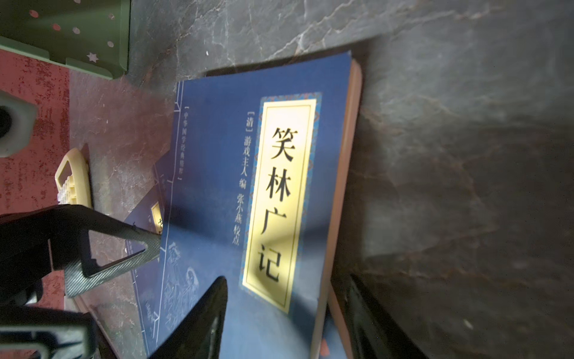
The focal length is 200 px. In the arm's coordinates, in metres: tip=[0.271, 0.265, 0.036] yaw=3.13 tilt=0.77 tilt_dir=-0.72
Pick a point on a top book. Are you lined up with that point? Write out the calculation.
Top book: at (217, 186)
Spot straight below the gripper: (284, 290)
Error right in the image ≈ -0.055 m
Error up in the image ≈ 0.044 m
Image right, in the arm's axes = (cos(yaw), sin(yaw)) = (cos(3.13), sin(3.13)) = (-1.000, 0.012)
Image up, in the arm's axes = (-sin(yaw), cos(yaw)) = (-0.012, -1.000)
Move = error right × image right + error up × image up = -0.055 × (-1.000, 0.012) + 0.044 × (-0.012, -1.000) = (0.054, -0.045) m
Target = tip + move = (0.271, 0.265) + (0.054, -0.045) = (0.325, 0.220) m
Length of the move = √(0.054² + (-0.045)²) = 0.070 m
Lined up (within 0.02 m)? 0.070 ≥ 0.02, so no
